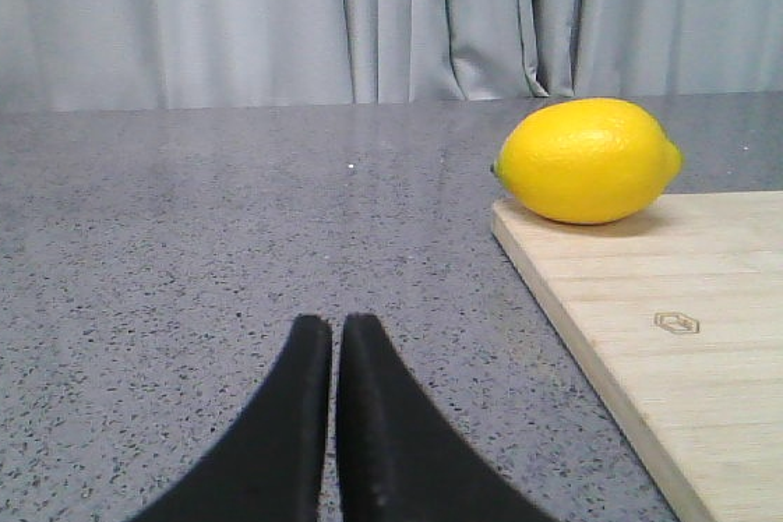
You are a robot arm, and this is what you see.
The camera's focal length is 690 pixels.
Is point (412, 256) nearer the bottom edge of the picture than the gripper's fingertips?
no
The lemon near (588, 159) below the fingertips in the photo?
no
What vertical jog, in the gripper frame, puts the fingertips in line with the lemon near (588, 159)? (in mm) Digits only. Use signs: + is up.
-44
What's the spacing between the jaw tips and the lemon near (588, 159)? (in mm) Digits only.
262
